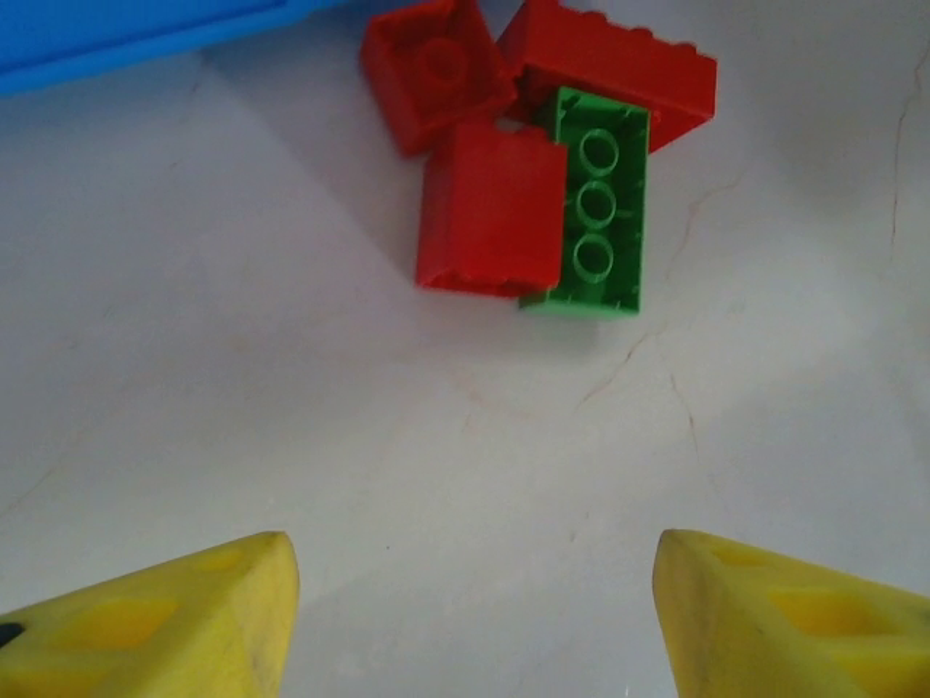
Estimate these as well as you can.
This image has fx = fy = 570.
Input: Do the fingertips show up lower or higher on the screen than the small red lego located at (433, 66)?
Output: lower
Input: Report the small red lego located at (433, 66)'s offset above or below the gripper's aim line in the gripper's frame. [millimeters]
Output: 74 mm up
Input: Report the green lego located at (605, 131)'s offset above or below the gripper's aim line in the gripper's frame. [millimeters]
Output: 57 mm up
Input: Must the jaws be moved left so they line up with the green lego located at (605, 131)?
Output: no
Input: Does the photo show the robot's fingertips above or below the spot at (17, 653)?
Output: above
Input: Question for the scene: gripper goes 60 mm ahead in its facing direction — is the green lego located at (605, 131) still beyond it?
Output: yes
